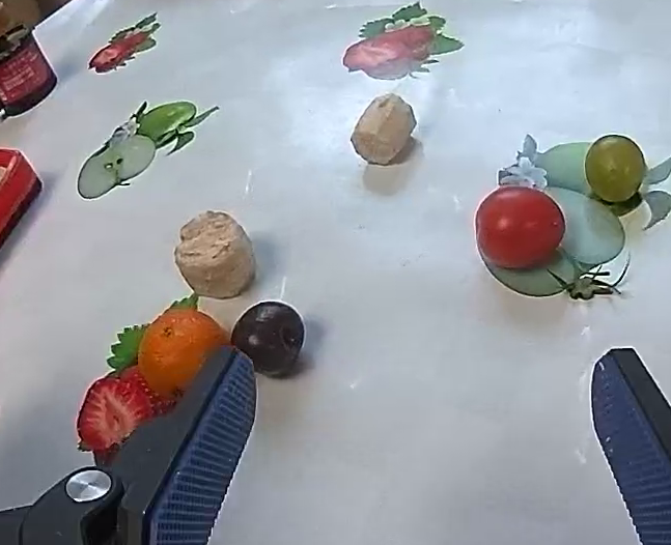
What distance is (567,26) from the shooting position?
1.105 ft

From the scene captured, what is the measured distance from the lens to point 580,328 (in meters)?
0.215

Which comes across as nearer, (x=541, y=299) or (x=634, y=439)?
(x=634, y=439)

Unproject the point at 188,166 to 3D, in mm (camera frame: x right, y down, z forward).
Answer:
(-84, -58, 353)

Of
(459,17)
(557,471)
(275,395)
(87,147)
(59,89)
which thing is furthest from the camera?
(59,89)

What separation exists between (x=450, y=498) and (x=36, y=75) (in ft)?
1.552

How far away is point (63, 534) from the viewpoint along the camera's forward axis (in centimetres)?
7.3

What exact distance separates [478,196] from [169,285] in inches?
5.79

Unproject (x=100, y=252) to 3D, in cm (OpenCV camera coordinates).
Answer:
(-12.6, -0.8, 32.6)

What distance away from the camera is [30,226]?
36.7cm

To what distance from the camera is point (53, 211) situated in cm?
37.0

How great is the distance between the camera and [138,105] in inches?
16.65

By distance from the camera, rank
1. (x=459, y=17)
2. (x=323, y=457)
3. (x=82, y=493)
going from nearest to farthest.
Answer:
1. (x=82, y=493)
2. (x=323, y=457)
3. (x=459, y=17)

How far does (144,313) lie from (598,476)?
203 mm

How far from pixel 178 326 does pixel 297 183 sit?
110mm

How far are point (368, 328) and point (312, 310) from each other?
0.086ft

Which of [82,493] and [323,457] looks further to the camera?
[323,457]

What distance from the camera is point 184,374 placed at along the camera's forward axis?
0.747 ft

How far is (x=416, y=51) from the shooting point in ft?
1.186

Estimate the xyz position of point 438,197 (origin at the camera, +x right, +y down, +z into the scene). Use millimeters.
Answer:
(45, -33, 279)

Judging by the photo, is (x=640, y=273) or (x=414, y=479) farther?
(x=640, y=273)

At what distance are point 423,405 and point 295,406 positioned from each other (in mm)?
48

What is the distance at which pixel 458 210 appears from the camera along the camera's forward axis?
27.0 cm
